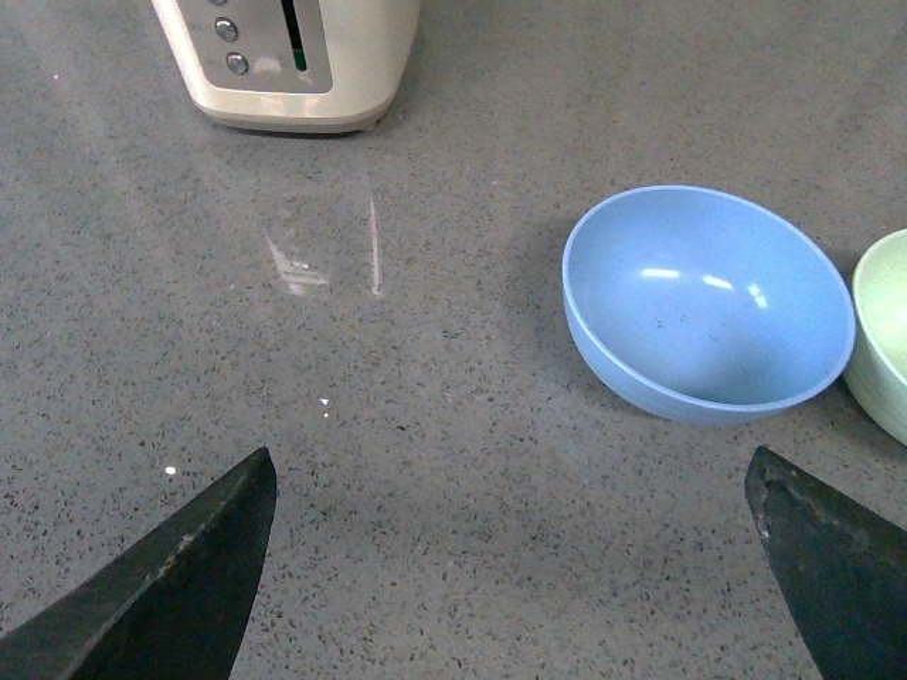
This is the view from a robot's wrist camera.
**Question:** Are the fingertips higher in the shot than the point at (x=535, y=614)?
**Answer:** Yes.

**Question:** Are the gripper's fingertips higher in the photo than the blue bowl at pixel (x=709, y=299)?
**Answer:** No.

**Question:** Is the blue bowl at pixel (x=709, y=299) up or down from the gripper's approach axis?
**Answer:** Down.

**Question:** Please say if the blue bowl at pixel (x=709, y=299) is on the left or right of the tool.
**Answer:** Right.

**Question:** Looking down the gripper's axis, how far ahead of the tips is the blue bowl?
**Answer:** Around 20.5 cm.

